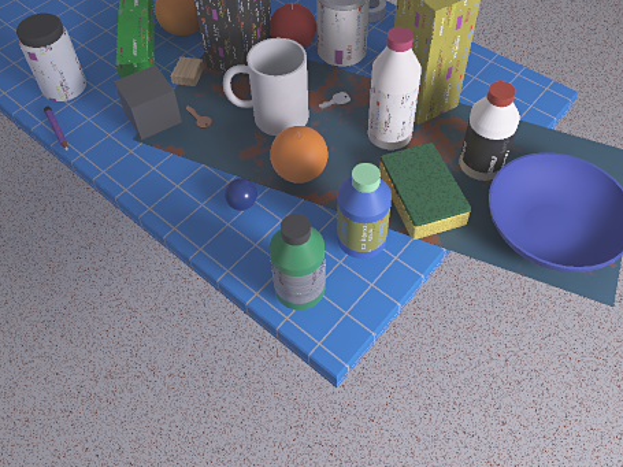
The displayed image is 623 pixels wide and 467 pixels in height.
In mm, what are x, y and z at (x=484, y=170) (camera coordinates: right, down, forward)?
(217, -80, 804)

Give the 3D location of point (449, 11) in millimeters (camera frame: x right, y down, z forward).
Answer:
(162, -259, 730)

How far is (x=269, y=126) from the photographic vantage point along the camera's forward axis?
858 mm

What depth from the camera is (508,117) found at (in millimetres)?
738

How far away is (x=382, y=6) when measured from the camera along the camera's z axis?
3.267 ft

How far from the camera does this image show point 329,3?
857 mm

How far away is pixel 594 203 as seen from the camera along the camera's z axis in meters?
0.779

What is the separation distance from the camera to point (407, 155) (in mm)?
802

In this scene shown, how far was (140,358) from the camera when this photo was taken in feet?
4.446

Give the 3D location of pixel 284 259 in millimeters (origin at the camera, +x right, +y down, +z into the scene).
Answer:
(-27, 25, 654)

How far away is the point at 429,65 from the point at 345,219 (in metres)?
0.236

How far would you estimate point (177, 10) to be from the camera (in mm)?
936

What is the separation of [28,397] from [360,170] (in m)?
0.963

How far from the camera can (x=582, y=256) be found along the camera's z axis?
0.746m
